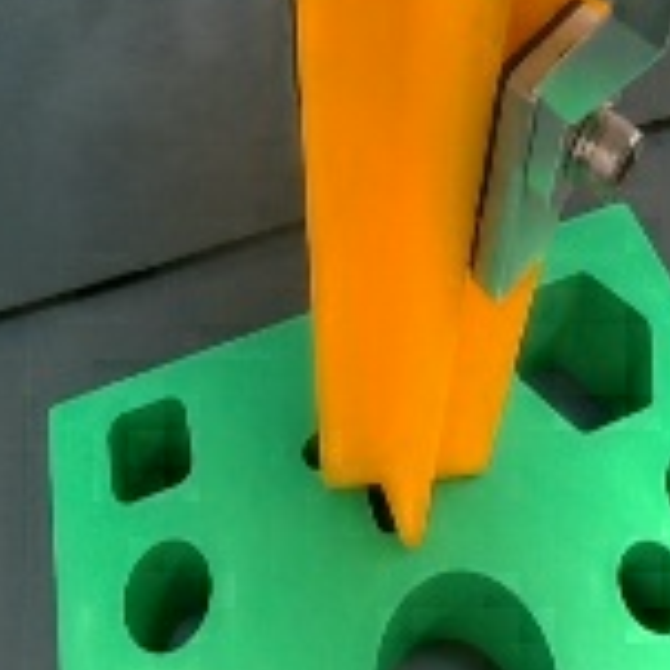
Q: Which of the spot at pixel (658, 383) and the spot at pixel (286, 232) is at the front, depth-wise?
A: the spot at pixel (658, 383)
Q: What's the distance to the spot at pixel (6, 472) from the camera position?
A: about 291 millimetres
Q: Checking: how far is the spot at pixel (494, 587) from my camera right now?
A: about 214 millimetres
Q: Report the point-to-point distance between the spot at pixel (6, 472) and the spot at pixel (11, 255).
A: about 76 millimetres
